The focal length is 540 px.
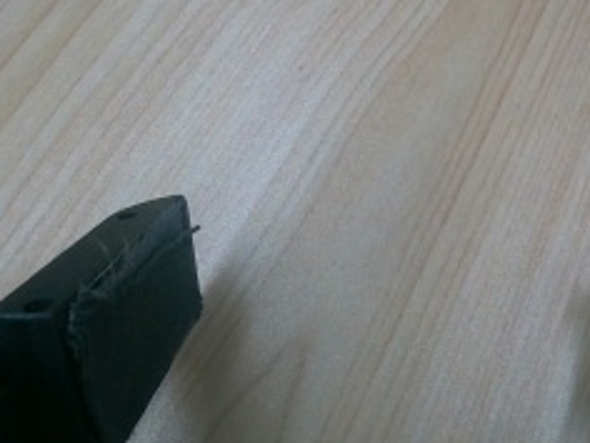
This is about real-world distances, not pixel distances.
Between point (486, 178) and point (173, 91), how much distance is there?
7.1 cm

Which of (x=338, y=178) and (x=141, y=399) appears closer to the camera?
(x=141, y=399)

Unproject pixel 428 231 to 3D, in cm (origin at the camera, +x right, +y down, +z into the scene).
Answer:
(2.6, 0.2, 10.4)

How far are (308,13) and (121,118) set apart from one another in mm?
50

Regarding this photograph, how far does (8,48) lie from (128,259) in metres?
0.089

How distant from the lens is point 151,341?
0.262ft

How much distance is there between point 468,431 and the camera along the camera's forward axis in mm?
87

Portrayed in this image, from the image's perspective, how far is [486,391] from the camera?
0.090 meters

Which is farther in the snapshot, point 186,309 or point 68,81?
point 68,81

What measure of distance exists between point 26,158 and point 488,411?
0.105m

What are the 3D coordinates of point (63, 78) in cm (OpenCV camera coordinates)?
(-5.1, -3.2, 13.3)

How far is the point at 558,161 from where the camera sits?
107 millimetres

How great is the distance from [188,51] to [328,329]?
7.4 cm

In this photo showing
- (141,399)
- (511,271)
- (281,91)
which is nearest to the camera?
(141,399)

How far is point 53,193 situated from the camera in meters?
0.119

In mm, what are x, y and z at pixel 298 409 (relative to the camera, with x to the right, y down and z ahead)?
(1, 32, 93)

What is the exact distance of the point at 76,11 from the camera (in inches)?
5.57

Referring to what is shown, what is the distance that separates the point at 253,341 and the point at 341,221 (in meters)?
0.028

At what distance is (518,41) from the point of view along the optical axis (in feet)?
0.398

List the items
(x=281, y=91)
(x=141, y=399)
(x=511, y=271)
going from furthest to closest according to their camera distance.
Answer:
(x=281, y=91), (x=511, y=271), (x=141, y=399)

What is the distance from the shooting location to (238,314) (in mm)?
102

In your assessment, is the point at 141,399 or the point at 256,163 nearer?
the point at 141,399

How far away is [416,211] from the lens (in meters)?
0.106
